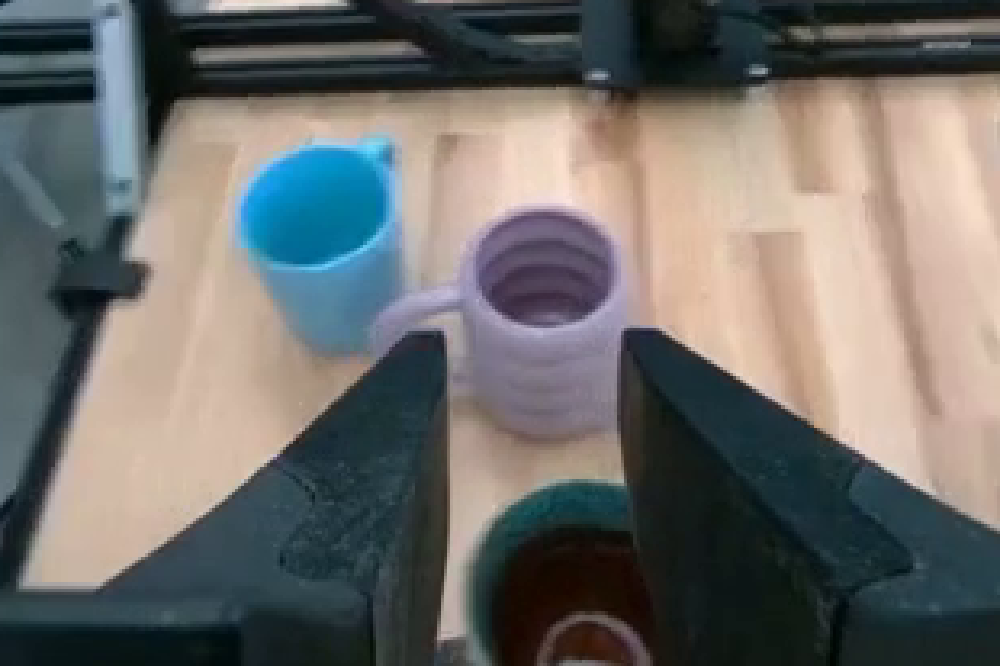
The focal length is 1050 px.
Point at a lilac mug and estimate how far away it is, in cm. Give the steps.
Pixel: (541, 300)
Opposite edges: (478, 400), (584, 216)
Size in pixels = sqrt((584 - 478)^2 + (400 - 216)^2) = 212 px
Real size: about 11.1 cm
Distance = focal length * real size / size in pixels = 1050 * 11.1 / 212 = 55.0 cm
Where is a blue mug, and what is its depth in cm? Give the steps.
Pixel: (319, 230)
Opposite edges: (313, 147), (330, 352)
Size in pixels = sqrt((330 - 313)^2 + (352 - 147)^2) = 206 px
Real size: about 11.7 cm
Distance = focal length * real size / size in pixels = 1050 * 11.7 / 206 = 59.6 cm
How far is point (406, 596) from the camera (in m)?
0.073
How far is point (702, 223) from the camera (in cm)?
64.6
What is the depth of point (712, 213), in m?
0.651
